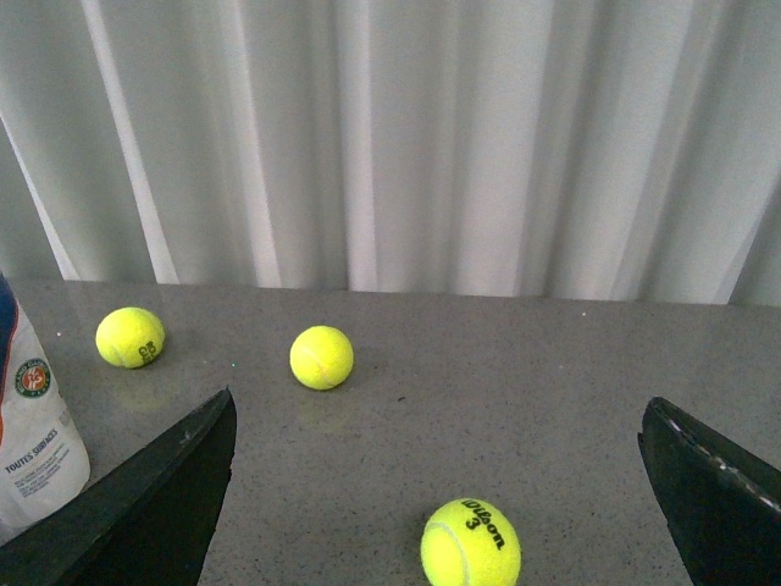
Along the approach vector, what's the offset from the TCP to the ball? Tell me briefly. Answer: The ball is 4.4 inches ahead.
Please say distance from gripper finger tip until the can. Tell me briefly. Answer: I'd put it at 14.7 inches.
Compute the lateral displacement of the ball from the center of the fingertips. Tell me briefly. Answer: From here, 1.6 inches to the right.
in my own camera frame should I move up or down so I'm pointing straight at the ball
Tell me briefly. Answer: It's down.
